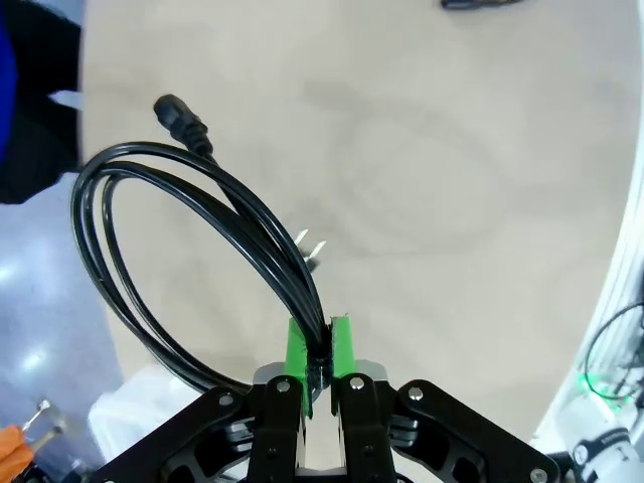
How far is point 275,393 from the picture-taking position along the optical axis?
0.100 m

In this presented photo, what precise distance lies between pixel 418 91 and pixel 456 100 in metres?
0.035

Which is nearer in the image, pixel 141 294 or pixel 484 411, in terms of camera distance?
pixel 141 294

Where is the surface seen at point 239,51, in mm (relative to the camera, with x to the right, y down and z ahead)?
(-71, -172, 284)

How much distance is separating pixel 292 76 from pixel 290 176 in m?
0.089

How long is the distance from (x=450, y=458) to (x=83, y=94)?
1.386 ft

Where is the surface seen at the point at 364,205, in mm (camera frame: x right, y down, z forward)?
(40, -38, 327)

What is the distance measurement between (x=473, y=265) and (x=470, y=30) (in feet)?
0.727

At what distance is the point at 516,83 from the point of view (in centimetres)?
27.3

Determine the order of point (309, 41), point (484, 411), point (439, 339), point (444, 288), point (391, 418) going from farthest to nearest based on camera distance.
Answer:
point (484, 411)
point (439, 339)
point (444, 288)
point (309, 41)
point (391, 418)

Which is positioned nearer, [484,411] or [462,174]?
[462,174]

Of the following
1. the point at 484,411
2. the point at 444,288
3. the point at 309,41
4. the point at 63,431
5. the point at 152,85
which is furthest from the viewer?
the point at 63,431

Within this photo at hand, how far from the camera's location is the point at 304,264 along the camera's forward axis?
13.7 cm

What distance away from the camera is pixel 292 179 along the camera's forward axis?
0.323 meters

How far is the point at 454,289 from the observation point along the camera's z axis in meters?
0.349

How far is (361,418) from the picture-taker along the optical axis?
0.088 meters

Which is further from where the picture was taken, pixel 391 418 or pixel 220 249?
pixel 220 249

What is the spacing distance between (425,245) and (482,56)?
0.601 ft

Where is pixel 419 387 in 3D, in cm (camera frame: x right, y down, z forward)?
(3.0, 4.2, 10.2)

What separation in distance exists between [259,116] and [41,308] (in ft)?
6.380

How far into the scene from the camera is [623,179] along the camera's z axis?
29.0 cm

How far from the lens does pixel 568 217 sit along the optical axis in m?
0.312

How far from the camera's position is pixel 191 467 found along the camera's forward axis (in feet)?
0.268
